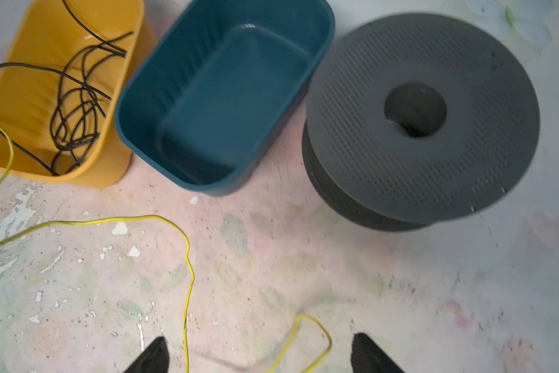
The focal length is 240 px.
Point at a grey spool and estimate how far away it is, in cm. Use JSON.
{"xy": [425, 166], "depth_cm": 20.8}
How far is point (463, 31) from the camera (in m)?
0.227
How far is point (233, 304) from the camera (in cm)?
26.8
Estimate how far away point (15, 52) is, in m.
0.294
